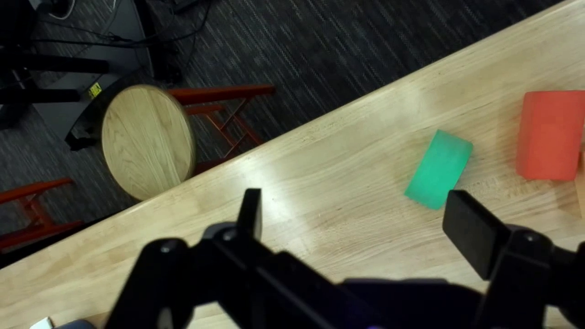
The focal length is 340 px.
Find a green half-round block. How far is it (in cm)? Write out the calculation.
Pixel: (438, 169)
Edges: (421, 204), (456, 136)
Apparent size = sqrt((456 - 421)^2 + (204 - 136)^2) = 76 px
Physical size ≈ 7.6 cm
Depth = focal length * physical size / apparent size = 340 * 7.6 / 76 = 34.0 cm
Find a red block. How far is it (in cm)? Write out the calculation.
Pixel: (550, 135)
Edges: (550, 91), (550, 180)
Apparent size = 180 - 91 = 89 px
Physical size ≈ 7.6 cm
Depth = focal length * physical size / apparent size = 340 * 7.6 / 89 = 29.0 cm
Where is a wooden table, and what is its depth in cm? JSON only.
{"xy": [320, 150], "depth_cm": 40.4}
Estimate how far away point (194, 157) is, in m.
0.87
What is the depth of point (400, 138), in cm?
36.8
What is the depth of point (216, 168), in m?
0.47
